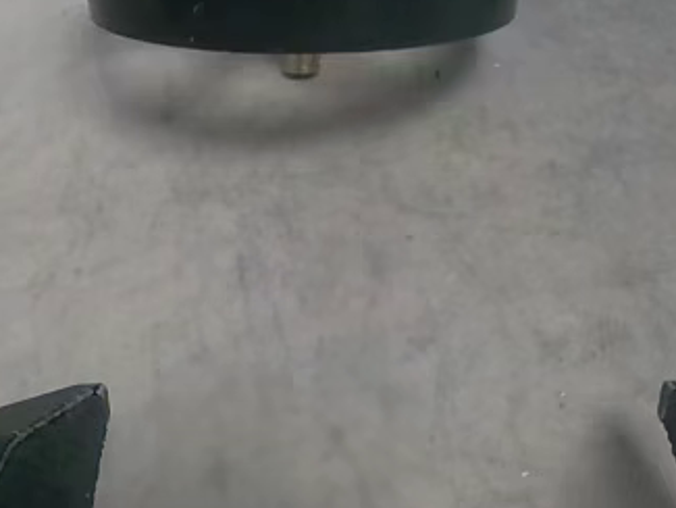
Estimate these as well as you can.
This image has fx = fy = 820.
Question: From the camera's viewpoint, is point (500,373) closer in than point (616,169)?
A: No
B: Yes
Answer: B: Yes

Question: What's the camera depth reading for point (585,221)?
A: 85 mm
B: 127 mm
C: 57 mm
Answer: B: 127 mm

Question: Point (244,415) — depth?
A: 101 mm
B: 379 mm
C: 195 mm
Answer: A: 101 mm

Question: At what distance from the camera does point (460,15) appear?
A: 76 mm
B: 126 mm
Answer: B: 126 mm

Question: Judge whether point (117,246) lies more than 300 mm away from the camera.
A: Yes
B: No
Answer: B: No

